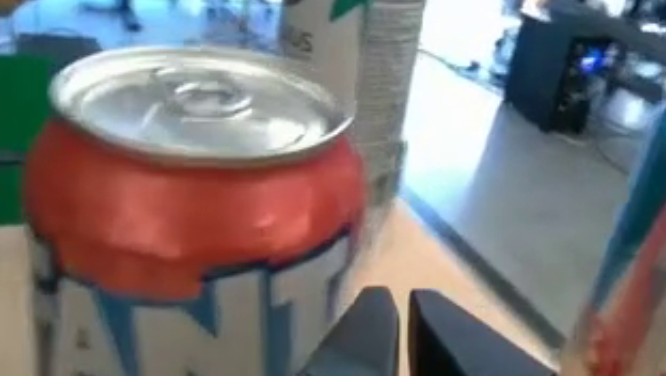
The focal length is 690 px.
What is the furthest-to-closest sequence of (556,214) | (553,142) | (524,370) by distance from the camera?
1. (553,142)
2. (556,214)
3. (524,370)

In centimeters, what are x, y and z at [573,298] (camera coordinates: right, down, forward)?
(73.8, 33.7, 210.4)

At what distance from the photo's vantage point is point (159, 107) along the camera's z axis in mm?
123

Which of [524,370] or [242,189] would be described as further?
[242,189]

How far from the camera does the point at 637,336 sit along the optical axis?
128 mm

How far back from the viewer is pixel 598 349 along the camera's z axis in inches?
5.41

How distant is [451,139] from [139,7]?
2.068 m

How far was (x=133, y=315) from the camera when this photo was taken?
11.5cm

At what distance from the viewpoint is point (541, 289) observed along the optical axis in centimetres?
213.1

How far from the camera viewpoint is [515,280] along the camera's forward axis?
215.1cm

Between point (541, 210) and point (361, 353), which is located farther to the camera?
point (541, 210)

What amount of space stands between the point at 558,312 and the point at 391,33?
6.344 ft

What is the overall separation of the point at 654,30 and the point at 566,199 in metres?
1.026

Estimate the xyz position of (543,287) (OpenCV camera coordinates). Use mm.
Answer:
(653, 308, 2131)

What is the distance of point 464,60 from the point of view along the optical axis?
398.6cm

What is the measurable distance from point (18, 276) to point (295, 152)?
19.9 centimetres

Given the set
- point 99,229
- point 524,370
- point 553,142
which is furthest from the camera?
point 553,142

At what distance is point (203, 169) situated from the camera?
110mm

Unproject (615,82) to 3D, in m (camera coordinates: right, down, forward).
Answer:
(1.392, -0.519, 3.386)

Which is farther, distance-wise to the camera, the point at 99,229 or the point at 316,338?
the point at 316,338

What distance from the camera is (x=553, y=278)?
219.1 cm

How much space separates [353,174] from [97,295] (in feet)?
0.164

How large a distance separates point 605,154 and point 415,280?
10.355ft
